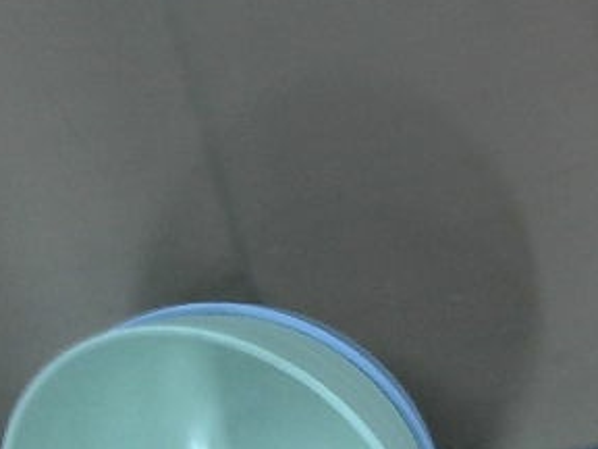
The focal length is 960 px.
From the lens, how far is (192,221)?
335 mm

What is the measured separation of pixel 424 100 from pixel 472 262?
0.179 ft

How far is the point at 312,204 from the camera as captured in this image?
0.322m

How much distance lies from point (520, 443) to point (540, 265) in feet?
0.202

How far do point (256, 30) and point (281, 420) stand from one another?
12.9 centimetres

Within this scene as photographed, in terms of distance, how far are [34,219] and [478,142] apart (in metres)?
0.157

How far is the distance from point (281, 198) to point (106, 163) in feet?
0.203

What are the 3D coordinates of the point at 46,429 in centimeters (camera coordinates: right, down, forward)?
(-7.5, 6.2, 30.0)

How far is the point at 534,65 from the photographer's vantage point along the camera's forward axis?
297mm

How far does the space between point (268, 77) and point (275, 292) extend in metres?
0.071

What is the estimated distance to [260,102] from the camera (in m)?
0.323

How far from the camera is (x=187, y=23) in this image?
32.6cm

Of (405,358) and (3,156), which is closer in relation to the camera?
(405,358)

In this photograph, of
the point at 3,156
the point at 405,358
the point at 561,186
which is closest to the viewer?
the point at 561,186

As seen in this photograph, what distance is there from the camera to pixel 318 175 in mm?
321

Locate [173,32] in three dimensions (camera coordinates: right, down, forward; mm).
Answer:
(-40, -63, 328)

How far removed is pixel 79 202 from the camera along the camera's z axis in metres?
0.345

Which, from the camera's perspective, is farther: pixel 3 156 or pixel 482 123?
pixel 3 156

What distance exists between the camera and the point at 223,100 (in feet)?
1.071

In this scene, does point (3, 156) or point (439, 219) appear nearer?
point (439, 219)

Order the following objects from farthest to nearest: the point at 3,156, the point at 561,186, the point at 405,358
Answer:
the point at 3,156, the point at 405,358, the point at 561,186

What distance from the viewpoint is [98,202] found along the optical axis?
1.127 ft

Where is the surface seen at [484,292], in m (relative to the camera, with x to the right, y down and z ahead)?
(0.061, 0.022, 0.310)
